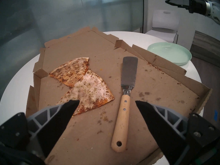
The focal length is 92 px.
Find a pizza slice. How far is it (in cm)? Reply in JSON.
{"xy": [91, 92], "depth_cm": 25.7}
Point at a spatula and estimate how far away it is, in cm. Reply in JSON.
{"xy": [129, 71], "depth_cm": 31.2}
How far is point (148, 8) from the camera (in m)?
1.512
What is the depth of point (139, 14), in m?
1.555
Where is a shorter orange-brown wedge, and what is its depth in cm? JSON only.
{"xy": [71, 73], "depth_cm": 34.9}
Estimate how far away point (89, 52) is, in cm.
49.2
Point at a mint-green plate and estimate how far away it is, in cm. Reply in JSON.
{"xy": [184, 61], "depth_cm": 32.8}
